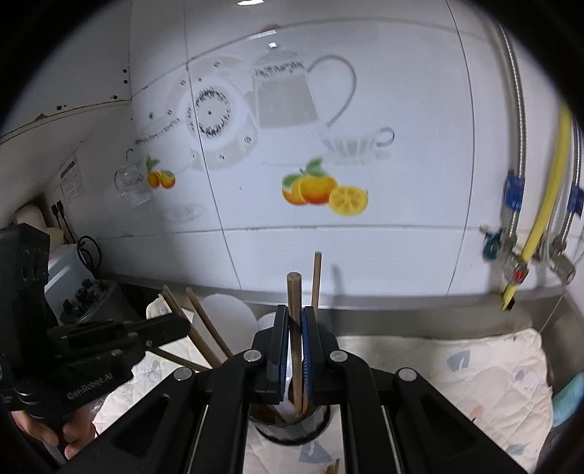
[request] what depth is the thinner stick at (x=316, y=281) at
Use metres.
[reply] The thinner stick at (x=316, y=281) sits about 0.246 m away.
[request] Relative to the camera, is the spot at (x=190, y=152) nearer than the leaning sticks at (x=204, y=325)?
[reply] no
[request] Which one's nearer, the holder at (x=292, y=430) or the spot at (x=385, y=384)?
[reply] That would be the spot at (x=385, y=384).
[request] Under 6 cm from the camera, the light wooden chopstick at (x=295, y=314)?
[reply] no
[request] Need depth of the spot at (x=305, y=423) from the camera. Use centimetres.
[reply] Maybe 18.4 cm.
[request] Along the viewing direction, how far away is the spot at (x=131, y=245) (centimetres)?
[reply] Approximately 39.6 cm.
